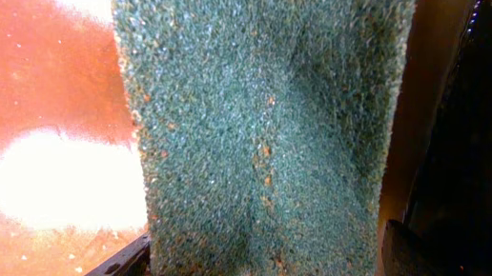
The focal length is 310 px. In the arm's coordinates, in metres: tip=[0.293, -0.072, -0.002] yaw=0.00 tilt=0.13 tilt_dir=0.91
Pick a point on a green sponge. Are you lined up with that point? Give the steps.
Green sponge: pixel (262, 37)
Going straight down, the gripper lands at: (278, 237)
Gap right in the image ≈ -0.005 m
Gap up in the image ≈ 0.060 m
Image right, in the arm's axes = (cos(yaw), sin(yaw)) = (cos(0.00), sin(0.00)) = (1.000, 0.000)
Image up, in the arm's axes = (-sin(yaw), cos(yaw)) = (0.000, 1.000)
Move = gap right · image right + gap up · image up = -0.005 · (1.000, 0.000) + 0.060 · (0.000, 1.000) = (-0.005, 0.060) m
Target = tip + move = (0.293, -0.072) + (-0.005, 0.060) = (0.288, -0.012) m
Distance to move = √((-0.005)² + 0.060²) = 0.060 m
Lined up (within 0.02 m)? 0.060 ≥ 0.02, so no
